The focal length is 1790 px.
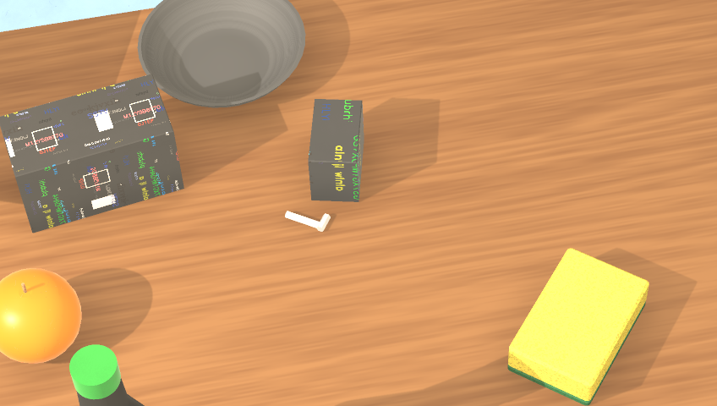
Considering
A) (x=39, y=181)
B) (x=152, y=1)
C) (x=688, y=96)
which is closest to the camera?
(x=39, y=181)

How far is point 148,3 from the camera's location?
9.155ft

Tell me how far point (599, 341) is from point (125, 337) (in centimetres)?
36.8

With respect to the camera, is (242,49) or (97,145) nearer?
(97,145)

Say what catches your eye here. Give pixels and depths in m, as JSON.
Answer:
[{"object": "sponge", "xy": [577, 326], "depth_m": 1.358}]

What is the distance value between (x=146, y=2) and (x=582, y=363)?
1.596 m

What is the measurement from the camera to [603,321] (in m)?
1.360

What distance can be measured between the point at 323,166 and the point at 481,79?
0.627ft

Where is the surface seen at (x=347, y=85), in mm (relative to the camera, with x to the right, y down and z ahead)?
(-10, -102, 1547)

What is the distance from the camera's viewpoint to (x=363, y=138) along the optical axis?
4.946 feet

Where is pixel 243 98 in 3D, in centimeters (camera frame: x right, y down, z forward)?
(-9.9, -8.9, 152.8)

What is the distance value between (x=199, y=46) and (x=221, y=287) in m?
0.252

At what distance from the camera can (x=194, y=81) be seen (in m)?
1.549

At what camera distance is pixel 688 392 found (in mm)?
1358

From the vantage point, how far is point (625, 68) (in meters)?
1.548

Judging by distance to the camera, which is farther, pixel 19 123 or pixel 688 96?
pixel 688 96

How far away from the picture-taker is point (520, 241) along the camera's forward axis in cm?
144.5

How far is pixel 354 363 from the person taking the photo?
4.534ft
